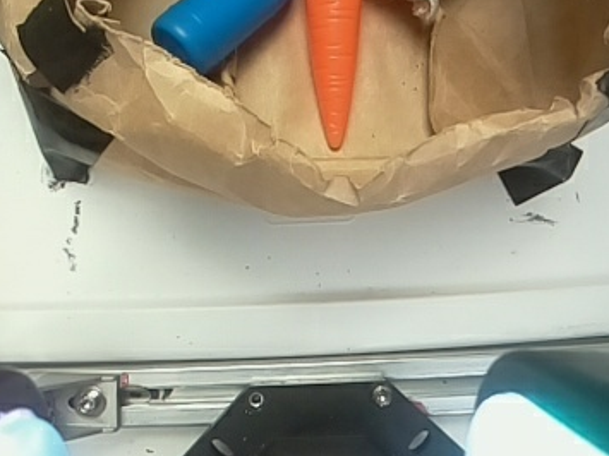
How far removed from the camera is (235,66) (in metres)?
0.284

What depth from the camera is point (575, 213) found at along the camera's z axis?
0.306m

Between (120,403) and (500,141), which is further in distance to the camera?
(120,403)

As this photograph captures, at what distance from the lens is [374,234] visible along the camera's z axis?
0.296m

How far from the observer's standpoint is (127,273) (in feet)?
0.935

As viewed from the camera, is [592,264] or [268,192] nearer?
[268,192]

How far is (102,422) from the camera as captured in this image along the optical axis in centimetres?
27.6

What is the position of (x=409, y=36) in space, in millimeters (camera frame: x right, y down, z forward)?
(56, -101, 302)

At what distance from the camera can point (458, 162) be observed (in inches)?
6.81

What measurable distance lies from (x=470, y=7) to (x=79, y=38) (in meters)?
0.218

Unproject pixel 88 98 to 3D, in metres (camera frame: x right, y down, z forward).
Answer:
(-0.071, -0.042, 0.178)

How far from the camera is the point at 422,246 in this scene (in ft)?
0.978

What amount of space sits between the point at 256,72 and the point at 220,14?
0.144 feet

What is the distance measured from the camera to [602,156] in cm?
30.8

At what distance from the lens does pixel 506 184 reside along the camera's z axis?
30.0cm

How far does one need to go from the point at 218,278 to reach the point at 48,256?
0.090 metres

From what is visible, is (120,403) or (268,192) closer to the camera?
(268,192)

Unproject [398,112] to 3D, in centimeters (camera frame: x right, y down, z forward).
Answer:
(5.0, -6.1, 30.0)

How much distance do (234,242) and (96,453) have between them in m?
0.129

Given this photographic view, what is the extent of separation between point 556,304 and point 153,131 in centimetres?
22.9

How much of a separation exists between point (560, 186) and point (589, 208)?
0.020 meters
